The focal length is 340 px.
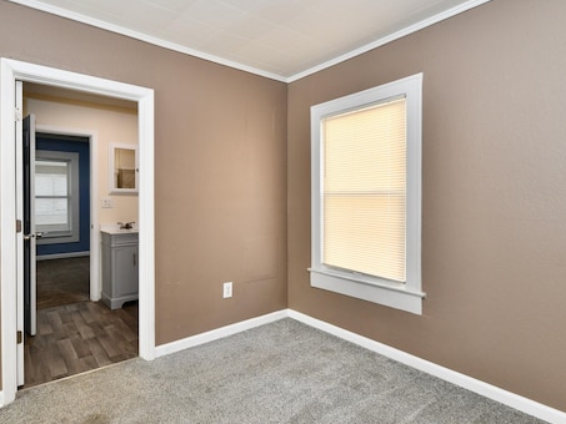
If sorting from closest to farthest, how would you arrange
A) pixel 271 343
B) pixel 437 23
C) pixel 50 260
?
1. pixel 437 23
2. pixel 271 343
3. pixel 50 260

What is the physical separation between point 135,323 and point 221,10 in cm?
297

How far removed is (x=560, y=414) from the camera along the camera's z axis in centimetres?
201

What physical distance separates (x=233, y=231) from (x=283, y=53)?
1.65 m

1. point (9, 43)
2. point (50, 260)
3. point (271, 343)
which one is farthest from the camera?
point (50, 260)

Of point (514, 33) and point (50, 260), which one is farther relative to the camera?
point (50, 260)

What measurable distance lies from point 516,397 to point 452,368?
366 millimetres

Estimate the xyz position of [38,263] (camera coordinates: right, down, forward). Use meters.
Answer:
(-4.67, 0.98, 6.21)

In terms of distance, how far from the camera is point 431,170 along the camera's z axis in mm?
2510

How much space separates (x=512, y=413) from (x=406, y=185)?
5.02 ft

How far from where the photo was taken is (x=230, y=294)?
318 centimetres

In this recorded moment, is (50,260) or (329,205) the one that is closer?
(329,205)

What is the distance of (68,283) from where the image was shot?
16.2 feet

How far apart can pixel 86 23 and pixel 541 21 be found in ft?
9.32

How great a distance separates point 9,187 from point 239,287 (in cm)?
198

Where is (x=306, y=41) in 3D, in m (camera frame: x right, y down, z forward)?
(0.18, -1.37, 2.76)

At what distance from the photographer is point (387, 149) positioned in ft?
9.11

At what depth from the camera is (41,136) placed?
6.15 m

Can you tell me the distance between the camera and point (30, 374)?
92.7 inches

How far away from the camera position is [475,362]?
2332 millimetres

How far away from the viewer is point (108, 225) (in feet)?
14.1

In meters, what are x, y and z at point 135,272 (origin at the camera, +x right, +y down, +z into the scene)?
(-1.77, 0.72, 3.99)
